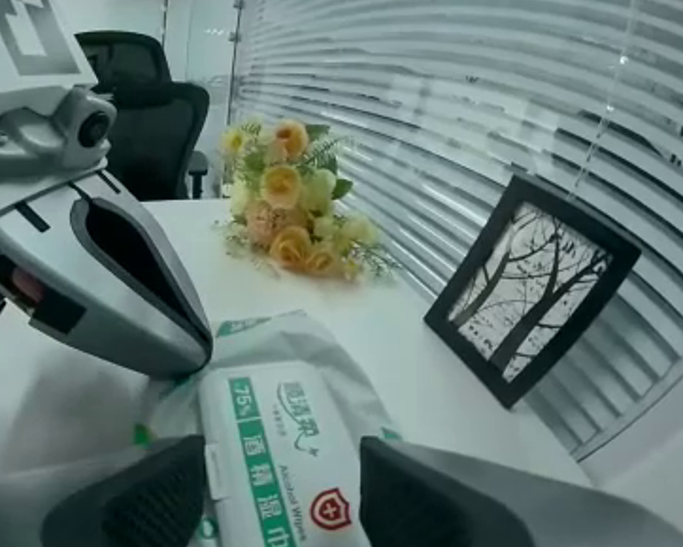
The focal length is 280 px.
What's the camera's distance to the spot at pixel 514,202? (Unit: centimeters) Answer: 24.6 centimeters.
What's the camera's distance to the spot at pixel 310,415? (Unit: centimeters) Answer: 12.6 centimeters.
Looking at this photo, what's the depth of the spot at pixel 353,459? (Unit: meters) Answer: 0.122 meters.
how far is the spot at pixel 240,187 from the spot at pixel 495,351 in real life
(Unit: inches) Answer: 12.1 inches.
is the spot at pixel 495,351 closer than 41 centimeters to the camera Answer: Yep.
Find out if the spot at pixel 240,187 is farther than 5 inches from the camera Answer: Yep.
